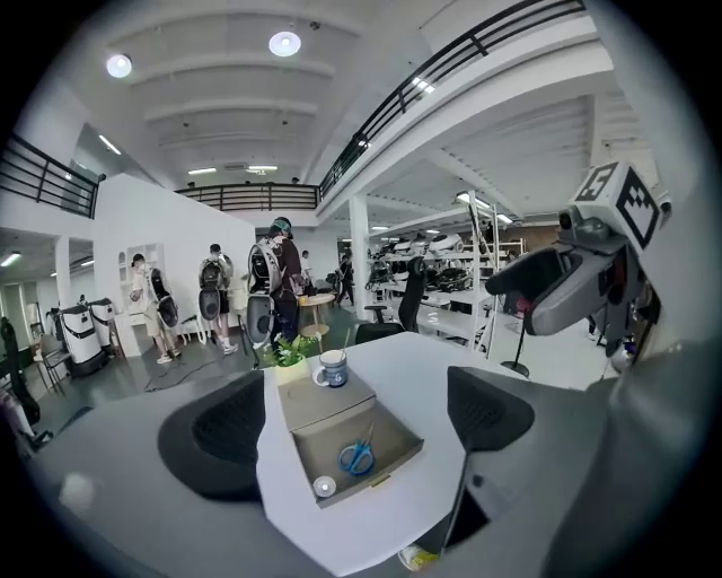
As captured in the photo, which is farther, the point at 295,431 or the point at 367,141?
the point at 367,141

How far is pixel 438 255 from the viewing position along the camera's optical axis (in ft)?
5.476

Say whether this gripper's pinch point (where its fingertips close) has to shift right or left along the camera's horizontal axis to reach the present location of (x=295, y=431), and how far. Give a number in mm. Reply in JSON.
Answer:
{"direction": "left", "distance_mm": 157}

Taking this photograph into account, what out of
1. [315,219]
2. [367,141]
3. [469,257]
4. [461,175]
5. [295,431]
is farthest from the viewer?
[315,219]

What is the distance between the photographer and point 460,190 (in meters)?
3.100

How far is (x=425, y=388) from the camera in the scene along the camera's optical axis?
1.524 feet

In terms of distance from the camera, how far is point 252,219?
4.029 m

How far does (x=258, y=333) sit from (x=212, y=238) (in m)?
2.467

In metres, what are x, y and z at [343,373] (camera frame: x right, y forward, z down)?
(-0.048, 0.444, 0.238)

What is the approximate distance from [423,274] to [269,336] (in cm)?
147.4

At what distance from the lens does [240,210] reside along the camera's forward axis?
3.864 m

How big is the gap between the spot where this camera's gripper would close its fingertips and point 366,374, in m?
0.533

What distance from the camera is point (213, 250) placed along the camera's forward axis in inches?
87.77

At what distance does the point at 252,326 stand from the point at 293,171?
27.330 ft

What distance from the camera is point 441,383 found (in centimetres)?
48.0

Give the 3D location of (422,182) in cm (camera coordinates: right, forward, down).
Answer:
(120.4, 291.0, -206.5)

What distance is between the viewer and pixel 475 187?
287.0cm

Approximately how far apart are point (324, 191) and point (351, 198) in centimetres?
240.0

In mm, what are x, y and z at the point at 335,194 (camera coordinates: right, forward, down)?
(-551, 3430, -2038)

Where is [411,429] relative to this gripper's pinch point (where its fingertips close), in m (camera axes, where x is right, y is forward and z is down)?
(0.112, 0.219, 0.286)

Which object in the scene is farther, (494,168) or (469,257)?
(494,168)

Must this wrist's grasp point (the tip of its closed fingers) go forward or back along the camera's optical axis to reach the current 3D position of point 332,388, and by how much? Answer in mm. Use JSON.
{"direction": "forward", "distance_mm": 329}

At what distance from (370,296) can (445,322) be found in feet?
5.051

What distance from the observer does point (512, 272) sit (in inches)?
6.49

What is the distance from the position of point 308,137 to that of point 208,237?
5225 mm

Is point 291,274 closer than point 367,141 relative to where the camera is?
Yes

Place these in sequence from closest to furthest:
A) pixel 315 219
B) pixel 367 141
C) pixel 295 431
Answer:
pixel 295 431
pixel 367 141
pixel 315 219
